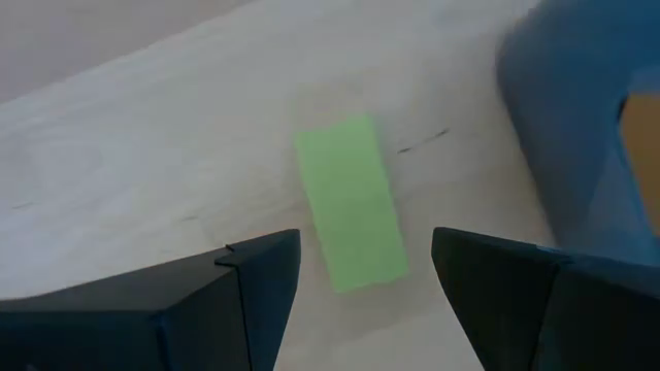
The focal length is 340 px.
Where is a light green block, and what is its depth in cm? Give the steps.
Position in the image: (351, 201)
Endpoints: (330, 126), (372, 283)
Size in pixels = √((372 - 330)² + (283 - 126)²) = 163 px
Actual size ≈ 6.1 cm
Depth = focal length · actual size / size in pixels = 340 · 6.1 / 163 = 12.7 cm
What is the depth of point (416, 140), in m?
0.136
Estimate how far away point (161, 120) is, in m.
0.129
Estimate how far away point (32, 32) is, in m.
0.123
